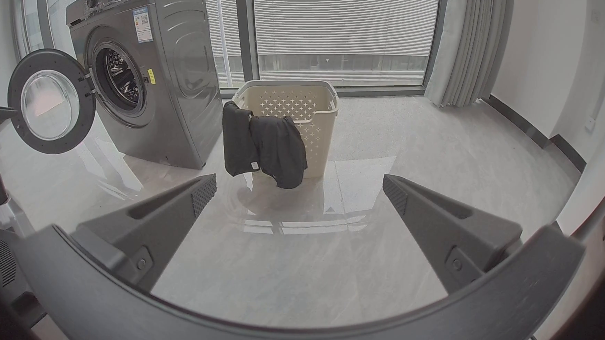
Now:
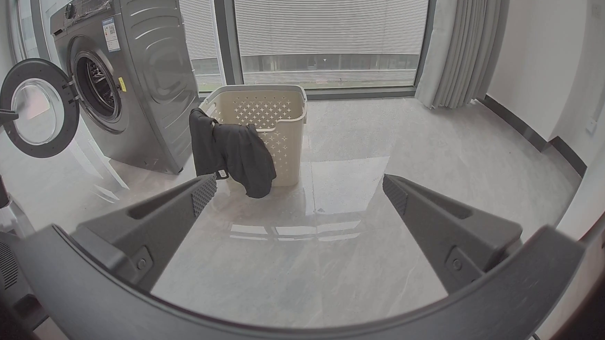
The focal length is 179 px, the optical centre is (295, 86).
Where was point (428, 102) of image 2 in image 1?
[437, 100]
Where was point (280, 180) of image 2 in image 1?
[309, 171]
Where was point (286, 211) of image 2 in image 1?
[315, 201]
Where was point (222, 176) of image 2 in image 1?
[254, 168]
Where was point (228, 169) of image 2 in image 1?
[261, 161]
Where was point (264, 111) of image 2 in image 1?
[290, 105]
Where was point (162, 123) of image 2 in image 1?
[189, 116]
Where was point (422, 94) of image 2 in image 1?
[431, 93]
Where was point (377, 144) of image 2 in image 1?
[393, 139]
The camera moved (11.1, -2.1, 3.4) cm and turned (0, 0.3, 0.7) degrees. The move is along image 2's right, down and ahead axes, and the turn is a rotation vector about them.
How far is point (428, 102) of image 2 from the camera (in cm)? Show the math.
Same point in image 1: (437, 100)
Lens distortion: too large to triangulate
Depth by eye: about 109.6 cm
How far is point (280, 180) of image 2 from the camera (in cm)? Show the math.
Same point in image 1: (309, 171)
Lens distortion: too large to triangulate
Depth by eye: about 64.7 cm
